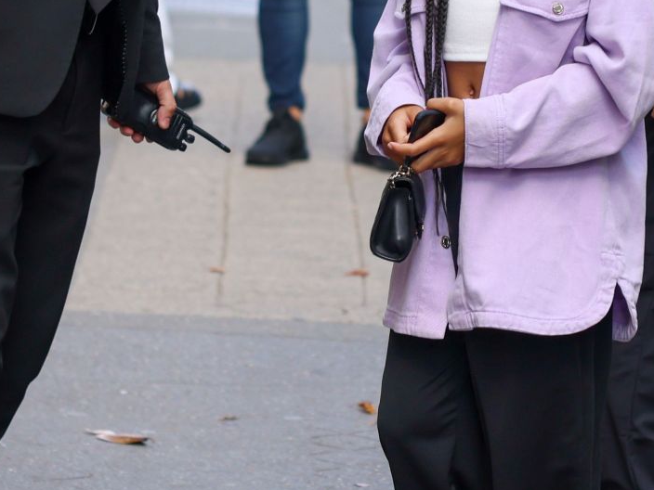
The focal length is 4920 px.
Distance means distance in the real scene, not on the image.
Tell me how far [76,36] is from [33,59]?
0.44 feet

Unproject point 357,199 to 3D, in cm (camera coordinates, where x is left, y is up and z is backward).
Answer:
(-10, 16, -1685)

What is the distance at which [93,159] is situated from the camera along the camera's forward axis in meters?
8.46

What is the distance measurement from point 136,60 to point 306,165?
9.45m

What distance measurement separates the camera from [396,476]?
773 centimetres

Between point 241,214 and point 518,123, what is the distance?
888 centimetres

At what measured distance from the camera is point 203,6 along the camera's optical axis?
2469cm

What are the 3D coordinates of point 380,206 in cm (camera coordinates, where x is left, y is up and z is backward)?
(-8, 6, -745)

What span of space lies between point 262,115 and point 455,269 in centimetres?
1185

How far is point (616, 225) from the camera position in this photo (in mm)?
7711

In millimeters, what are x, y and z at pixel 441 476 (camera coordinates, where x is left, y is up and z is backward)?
(-179, -361, -7662)

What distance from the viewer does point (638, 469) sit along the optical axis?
30.6 feet

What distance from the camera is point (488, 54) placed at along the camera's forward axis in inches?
300

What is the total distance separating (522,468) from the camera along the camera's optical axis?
25.0 ft

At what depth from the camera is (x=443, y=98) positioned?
7.47 metres

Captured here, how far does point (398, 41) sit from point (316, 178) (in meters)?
9.68

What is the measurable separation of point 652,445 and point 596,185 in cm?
174

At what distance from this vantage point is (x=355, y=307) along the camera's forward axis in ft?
46.1
